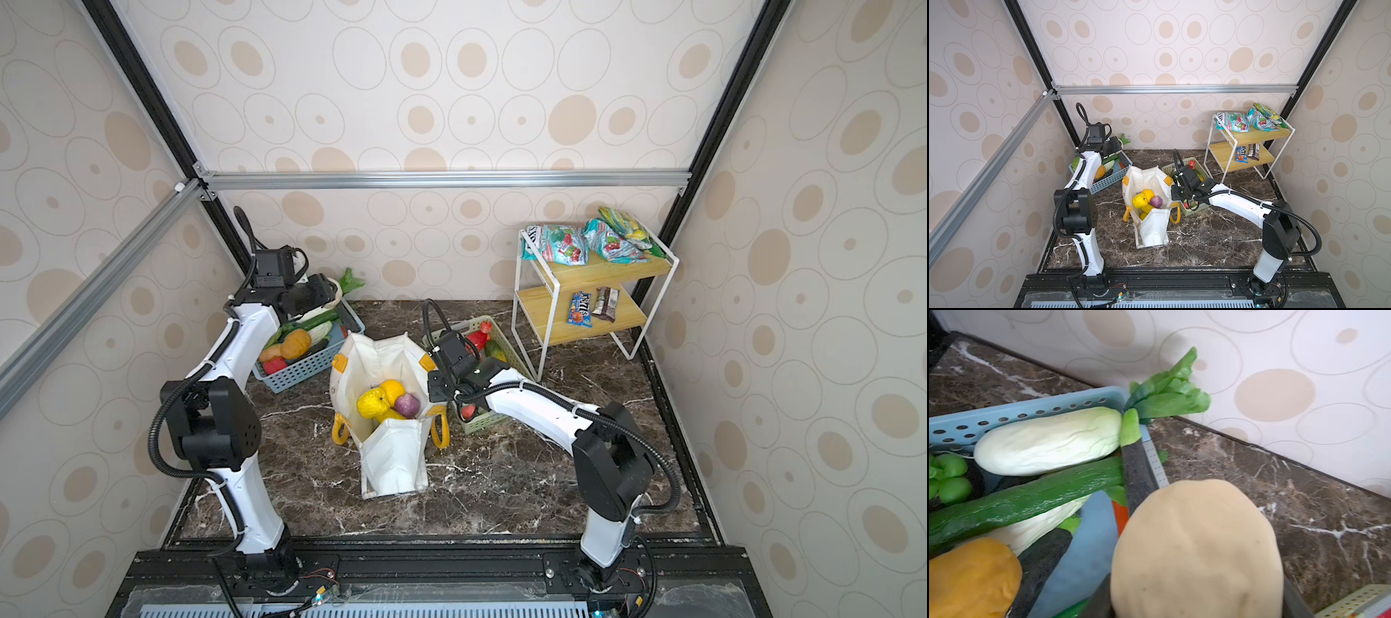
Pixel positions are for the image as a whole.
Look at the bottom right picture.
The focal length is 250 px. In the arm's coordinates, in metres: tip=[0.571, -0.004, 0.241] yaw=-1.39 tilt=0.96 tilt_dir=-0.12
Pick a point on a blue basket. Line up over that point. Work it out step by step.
Blue basket: at (1056, 408)
Where the gripper would land: (1191, 591)
Error right in the image ≈ -0.082 m
Error up in the image ≈ 0.142 m
Image right, in the arm's axes = (cos(yaw), sin(yaw)) = (cos(-1.39), sin(-1.39)) = (0.180, -0.984)
Image up, in the arm's axes = (-sin(yaw), cos(yaw)) = (0.984, 0.180)
Move = error right × image right + error up × image up = -0.082 × (0.180, -0.984) + 0.142 × (0.984, 0.180) = (0.125, 0.106) m
Goal = tip + move = (0.571, -0.004) + (0.125, 0.106) = (0.696, 0.102) m
Distance to move = √(0.125² + 0.106²) = 0.164 m
Already lined up (within 0.02 m)? 0.164 ≥ 0.02, so no
